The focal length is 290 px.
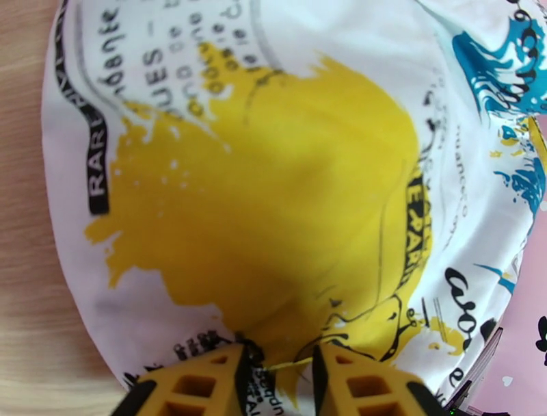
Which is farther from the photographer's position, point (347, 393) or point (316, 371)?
point (316, 371)

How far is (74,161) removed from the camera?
6.1 centimetres

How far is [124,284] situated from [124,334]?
0.02m

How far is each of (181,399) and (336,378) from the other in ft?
0.14

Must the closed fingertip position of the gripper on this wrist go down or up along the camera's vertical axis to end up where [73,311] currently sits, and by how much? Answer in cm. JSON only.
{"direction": "up", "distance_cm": 1.7}

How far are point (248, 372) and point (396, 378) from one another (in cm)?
5.0

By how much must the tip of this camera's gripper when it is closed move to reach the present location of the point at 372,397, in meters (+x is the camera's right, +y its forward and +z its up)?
(0.021, -0.033, 0.003)

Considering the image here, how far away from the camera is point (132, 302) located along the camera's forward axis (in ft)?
0.25

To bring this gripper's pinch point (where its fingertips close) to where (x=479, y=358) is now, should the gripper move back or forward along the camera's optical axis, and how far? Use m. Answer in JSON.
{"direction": "forward", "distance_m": 0.295}

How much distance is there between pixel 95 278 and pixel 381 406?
8.6 cm

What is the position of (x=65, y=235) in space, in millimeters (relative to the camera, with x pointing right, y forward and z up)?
(-60, 64, -6)

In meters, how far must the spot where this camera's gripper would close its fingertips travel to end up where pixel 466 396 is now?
0.58

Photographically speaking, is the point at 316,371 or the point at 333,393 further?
the point at 316,371

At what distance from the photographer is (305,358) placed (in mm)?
99

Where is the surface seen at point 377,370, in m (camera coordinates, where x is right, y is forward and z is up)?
(0.029, 0.069, -0.045)

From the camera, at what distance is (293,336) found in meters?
0.10

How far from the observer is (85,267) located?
67 mm

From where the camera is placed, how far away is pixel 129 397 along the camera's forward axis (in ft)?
0.17

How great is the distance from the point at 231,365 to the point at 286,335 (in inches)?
1.11

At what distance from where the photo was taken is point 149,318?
7.8 cm

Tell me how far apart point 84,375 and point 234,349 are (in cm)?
5.9

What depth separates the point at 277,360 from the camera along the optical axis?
96 millimetres

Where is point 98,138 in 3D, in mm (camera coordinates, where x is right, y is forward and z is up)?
(-46, 62, 19)

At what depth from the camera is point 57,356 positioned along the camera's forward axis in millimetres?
66
